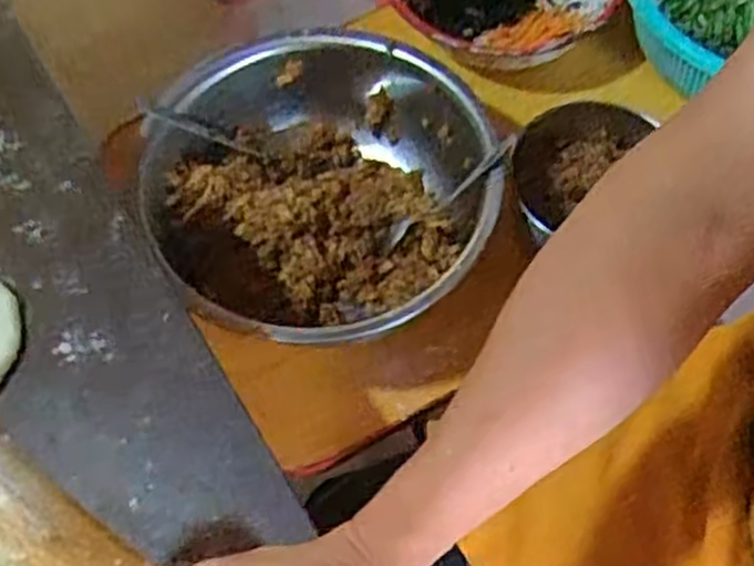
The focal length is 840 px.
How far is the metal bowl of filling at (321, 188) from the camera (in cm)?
68.4
